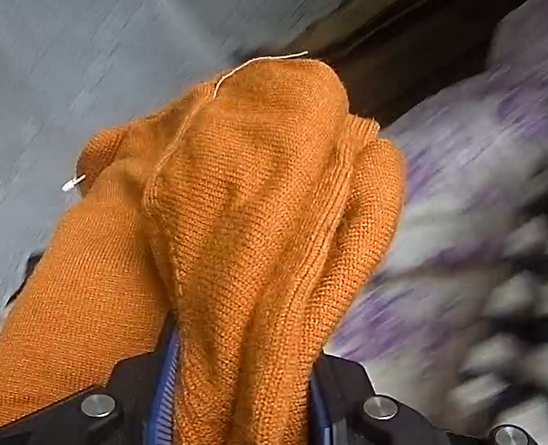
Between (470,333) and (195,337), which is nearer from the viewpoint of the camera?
(195,337)

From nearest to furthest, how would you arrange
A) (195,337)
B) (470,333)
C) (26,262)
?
(195,337) < (470,333) < (26,262)

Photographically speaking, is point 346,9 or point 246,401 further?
point 346,9

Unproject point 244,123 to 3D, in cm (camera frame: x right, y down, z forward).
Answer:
(-0.9, -3.2, 13.9)

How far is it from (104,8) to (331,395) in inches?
23.79

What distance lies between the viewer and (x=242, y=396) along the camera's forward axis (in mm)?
90

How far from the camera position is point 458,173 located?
1.011ft

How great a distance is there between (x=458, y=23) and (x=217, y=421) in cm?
63.7

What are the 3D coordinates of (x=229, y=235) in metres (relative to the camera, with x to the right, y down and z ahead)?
(-0.012, 0.003, 0.114)

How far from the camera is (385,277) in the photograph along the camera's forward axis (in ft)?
1.025

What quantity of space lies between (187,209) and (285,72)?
68mm

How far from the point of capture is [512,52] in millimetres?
354

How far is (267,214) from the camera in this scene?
0.115 metres

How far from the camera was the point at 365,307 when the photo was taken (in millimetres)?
310

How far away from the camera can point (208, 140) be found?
13.5 cm

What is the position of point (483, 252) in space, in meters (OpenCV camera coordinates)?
(0.141, 0.021, 0.272)

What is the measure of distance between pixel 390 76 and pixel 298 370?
58.3 cm

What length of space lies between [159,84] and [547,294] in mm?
562

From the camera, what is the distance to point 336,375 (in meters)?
0.092

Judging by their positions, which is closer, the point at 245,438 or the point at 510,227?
the point at 245,438

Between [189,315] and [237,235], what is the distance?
2.4cm

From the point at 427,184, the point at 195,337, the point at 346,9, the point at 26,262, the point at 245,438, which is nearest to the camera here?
the point at 245,438

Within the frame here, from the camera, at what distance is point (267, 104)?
0.145 metres
